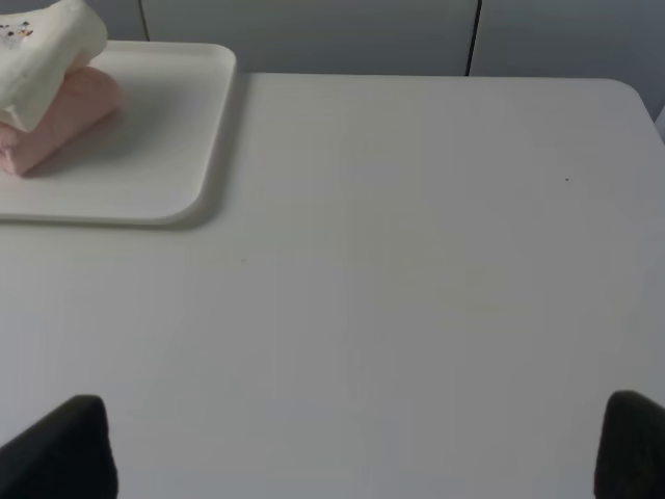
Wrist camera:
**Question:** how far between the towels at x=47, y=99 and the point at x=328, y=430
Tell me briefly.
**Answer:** approx 29.8 cm

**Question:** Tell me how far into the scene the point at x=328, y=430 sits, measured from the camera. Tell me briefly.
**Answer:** Somewhere near 35.9 cm.

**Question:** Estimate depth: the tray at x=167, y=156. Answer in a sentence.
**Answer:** The tray at x=167, y=156 sits about 50.8 cm away.

